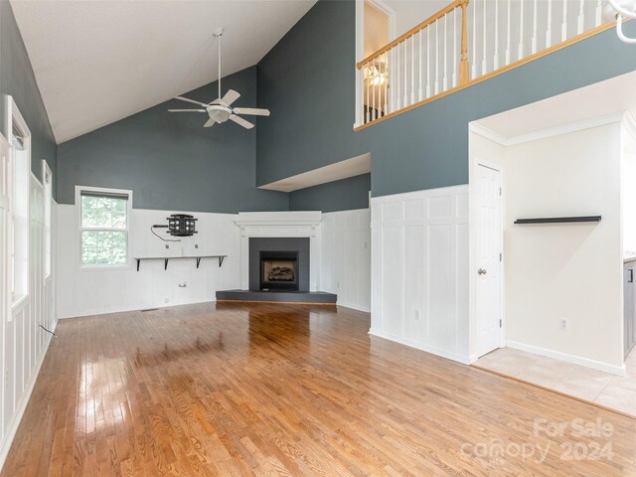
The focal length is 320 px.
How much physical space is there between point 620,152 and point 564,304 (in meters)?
1.66

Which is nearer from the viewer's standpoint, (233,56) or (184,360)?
(184,360)

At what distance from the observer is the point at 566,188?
3.52m

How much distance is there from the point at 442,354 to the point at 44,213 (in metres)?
5.06

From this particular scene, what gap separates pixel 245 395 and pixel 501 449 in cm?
193

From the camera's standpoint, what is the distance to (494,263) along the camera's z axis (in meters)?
3.86

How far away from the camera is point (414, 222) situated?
3.97 m

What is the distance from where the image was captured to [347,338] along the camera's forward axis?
14.2ft

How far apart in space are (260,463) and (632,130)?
4801 millimetres

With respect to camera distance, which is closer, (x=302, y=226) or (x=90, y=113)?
(x=90, y=113)

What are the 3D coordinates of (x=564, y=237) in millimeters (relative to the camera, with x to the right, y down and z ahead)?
(2742, -17, 3506)

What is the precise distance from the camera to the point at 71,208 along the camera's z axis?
215 inches

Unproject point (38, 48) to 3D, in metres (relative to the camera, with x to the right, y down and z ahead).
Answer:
(-2.34, -1.59, 2.64)

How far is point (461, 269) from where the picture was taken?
11.5 feet

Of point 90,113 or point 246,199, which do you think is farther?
point 246,199

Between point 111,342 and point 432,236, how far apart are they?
14.3 feet

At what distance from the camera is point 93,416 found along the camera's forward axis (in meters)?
2.40

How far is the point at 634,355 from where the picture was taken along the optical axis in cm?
360

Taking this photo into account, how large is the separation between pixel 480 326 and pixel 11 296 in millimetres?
4296

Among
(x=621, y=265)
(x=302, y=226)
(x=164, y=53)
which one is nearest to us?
(x=621, y=265)

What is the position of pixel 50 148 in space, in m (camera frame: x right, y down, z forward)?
(-3.70, -1.24, 4.36)

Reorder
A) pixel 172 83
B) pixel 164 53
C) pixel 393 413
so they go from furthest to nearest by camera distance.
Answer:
pixel 172 83
pixel 164 53
pixel 393 413

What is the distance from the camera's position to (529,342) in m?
3.80
